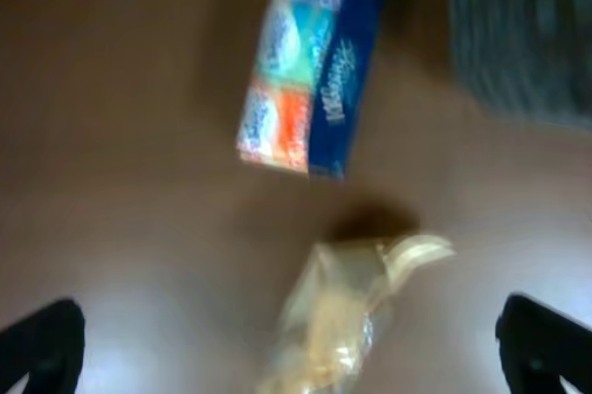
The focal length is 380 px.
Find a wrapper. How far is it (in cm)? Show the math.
Pixel: (296, 135)
Endpoints: (258, 54), (364, 78)
Apparent size = √((364 - 258)² + (78 - 54)²) = 109 px
Physical size ≈ 7.1 cm
Distance from the camera = focal length × physical size / apparent size = 380 × 7.1 / 109 = 24.8 cm
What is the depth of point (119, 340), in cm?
33.8
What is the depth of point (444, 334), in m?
0.331
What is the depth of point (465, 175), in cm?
31.2
